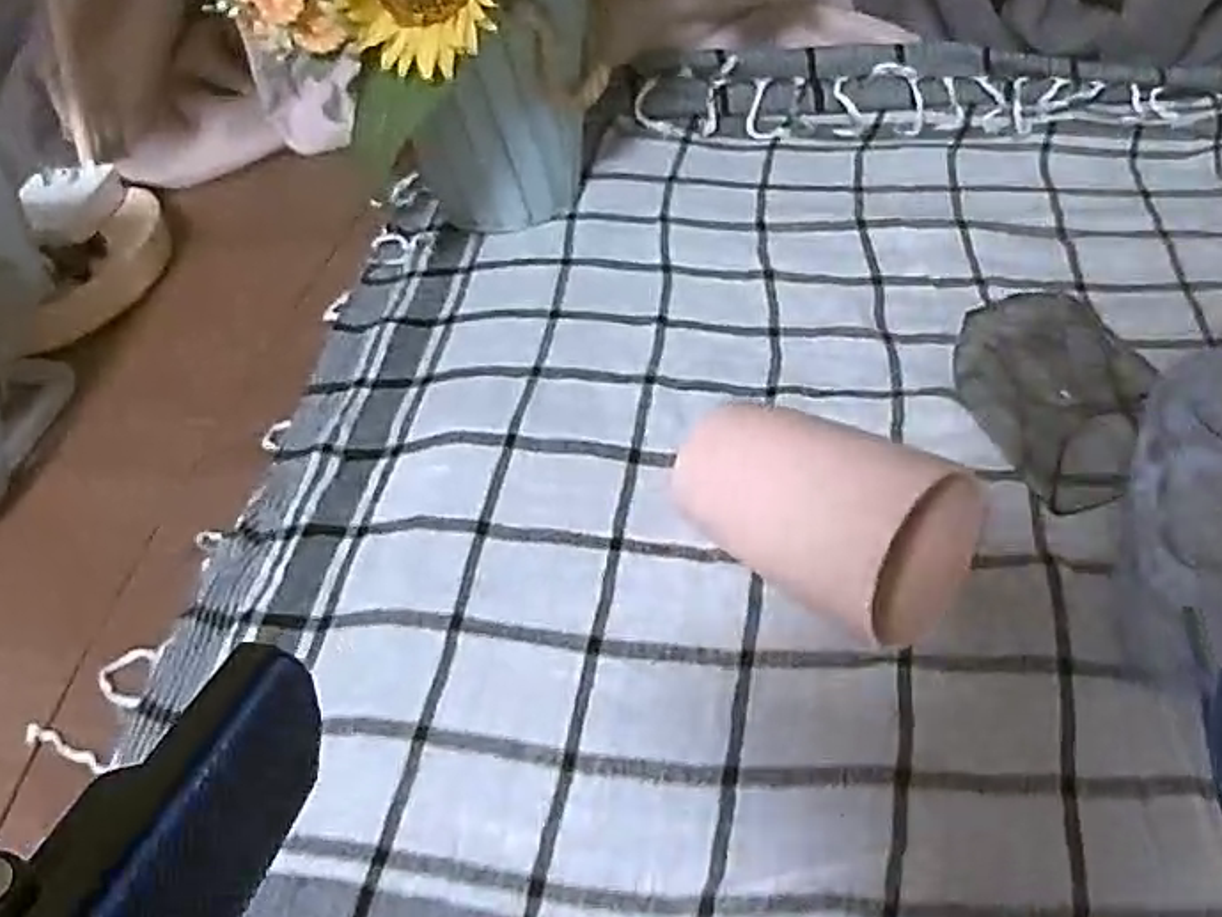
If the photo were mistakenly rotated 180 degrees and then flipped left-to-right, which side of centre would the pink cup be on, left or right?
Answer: right
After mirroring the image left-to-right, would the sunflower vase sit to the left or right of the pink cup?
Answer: right
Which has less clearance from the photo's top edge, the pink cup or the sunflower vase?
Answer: the sunflower vase
